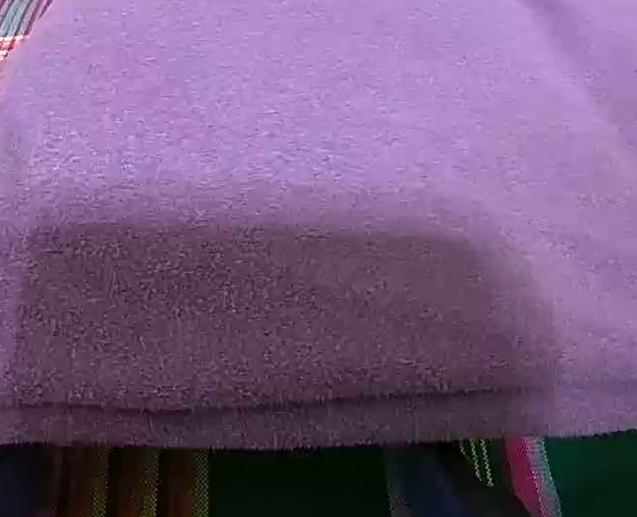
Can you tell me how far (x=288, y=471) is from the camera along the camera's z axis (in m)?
0.132

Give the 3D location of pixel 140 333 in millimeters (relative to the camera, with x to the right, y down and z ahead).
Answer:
(-29, 12, 96)

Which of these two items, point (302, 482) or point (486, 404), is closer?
point (486, 404)

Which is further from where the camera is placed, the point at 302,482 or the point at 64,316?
the point at 302,482

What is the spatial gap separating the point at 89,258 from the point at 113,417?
0.028m

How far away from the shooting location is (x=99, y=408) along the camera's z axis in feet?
0.302

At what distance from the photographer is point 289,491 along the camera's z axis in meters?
0.129

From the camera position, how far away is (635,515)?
0.134 metres

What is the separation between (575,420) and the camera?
106mm

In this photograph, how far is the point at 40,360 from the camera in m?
0.091

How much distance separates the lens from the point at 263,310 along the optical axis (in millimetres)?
100

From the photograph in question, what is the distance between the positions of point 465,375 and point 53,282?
7.2cm

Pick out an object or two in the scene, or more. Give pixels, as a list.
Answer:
- purple garment [330,146]

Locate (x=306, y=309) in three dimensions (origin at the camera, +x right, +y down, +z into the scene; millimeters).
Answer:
(-2, 8, 101)

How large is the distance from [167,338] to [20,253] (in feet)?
0.102

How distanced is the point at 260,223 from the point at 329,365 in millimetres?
28

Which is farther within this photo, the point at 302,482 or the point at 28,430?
the point at 302,482

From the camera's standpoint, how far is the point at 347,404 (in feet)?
0.324
